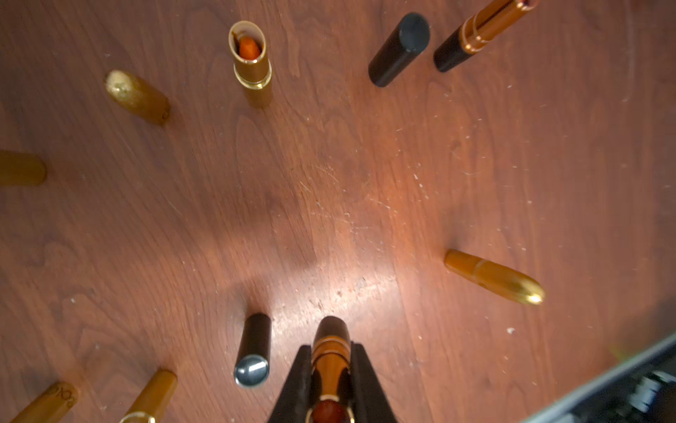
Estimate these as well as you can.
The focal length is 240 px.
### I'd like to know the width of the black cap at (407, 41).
~20 millimeters

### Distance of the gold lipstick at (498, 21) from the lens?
~141 millimeters

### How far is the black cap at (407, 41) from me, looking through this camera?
~136 millimeters

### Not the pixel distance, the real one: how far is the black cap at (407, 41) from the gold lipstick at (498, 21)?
~58 millimeters

